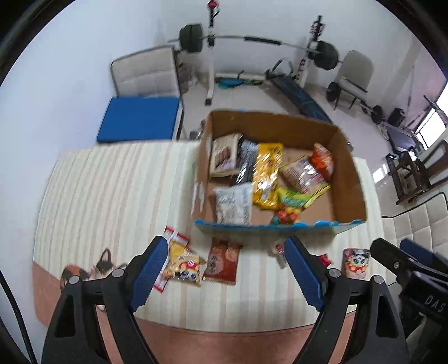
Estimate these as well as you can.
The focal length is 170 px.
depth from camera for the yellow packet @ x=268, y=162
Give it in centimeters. Estimated at 42.9 centimeters.
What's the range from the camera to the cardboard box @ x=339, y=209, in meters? I'd say 0.380 meters.
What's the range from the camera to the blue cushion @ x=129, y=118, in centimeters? 78.9 centimeters from the camera.
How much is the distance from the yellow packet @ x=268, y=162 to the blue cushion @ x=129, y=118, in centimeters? I get 79.9 centimeters.
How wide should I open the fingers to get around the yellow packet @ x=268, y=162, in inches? My estimate is 2.4 inches.
